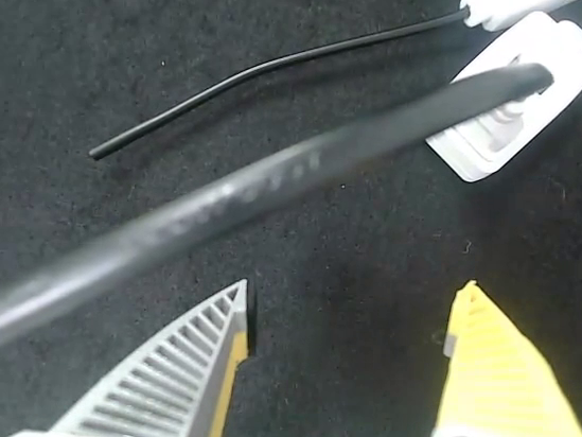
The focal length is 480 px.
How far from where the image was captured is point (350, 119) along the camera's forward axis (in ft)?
0.538

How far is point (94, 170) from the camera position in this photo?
163mm

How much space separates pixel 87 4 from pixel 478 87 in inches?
6.01

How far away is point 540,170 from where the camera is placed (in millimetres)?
163

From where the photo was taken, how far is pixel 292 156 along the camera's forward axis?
0.051 meters

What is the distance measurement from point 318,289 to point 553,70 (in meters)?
0.098

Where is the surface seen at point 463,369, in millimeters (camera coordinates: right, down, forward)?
(34, 30, 98)

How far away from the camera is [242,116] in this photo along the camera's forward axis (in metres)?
0.164

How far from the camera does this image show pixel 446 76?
0.540 ft

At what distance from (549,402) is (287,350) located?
0.286ft

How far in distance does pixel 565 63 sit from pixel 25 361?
195mm

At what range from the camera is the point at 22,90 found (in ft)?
0.543

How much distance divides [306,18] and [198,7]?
0.123ft

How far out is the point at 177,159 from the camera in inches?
6.43

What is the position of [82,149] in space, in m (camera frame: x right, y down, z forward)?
(-0.072, -0.024, 0.164)

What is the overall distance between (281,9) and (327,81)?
30 mm

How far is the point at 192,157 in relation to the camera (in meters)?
0.163

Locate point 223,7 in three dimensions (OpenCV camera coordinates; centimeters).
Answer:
(-2.3, -7.3, 16.7)
